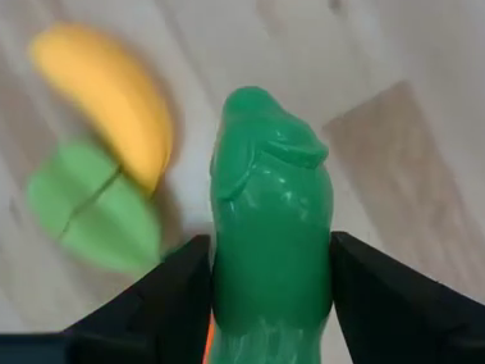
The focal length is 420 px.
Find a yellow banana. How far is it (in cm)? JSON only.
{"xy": [94, 72], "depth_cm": 19.3}
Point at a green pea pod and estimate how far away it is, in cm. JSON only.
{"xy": [270, 190], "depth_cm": 9.0}
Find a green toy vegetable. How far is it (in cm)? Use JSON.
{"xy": [91, 208], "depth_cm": 20.2}
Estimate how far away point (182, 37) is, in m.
0.21
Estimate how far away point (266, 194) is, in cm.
9.0
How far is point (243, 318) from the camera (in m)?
0.09
